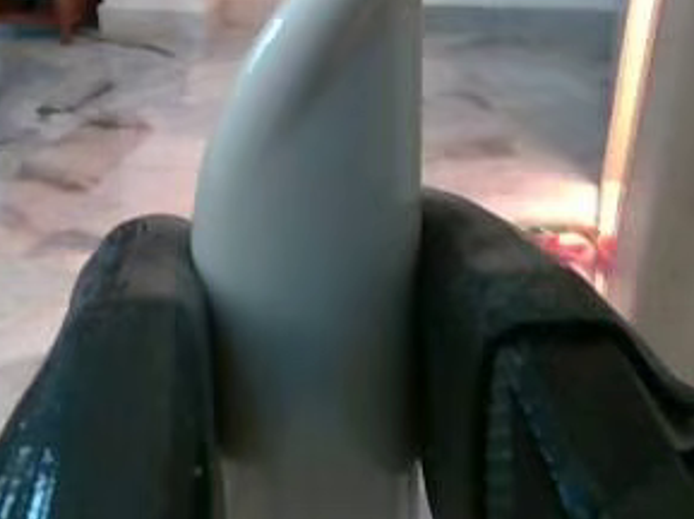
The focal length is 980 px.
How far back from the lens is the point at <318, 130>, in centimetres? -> 7.4 cm
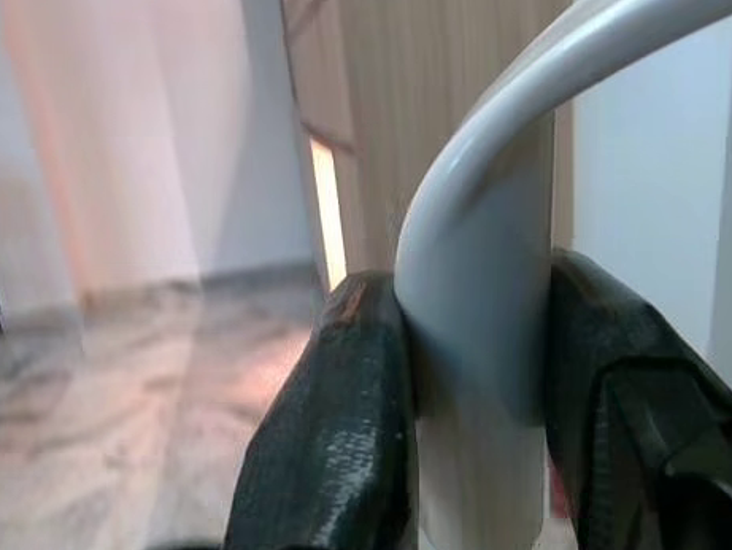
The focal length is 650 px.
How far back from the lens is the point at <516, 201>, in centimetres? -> 7.0 cm
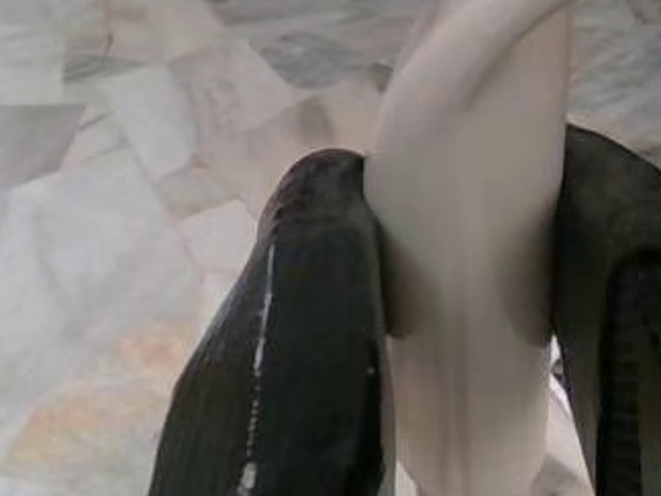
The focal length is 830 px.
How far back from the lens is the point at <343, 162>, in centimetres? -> 9.0 cm
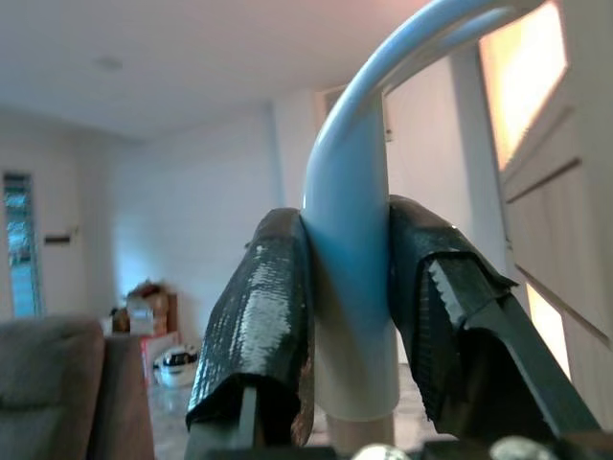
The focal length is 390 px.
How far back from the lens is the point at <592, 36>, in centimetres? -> 78.5 cm
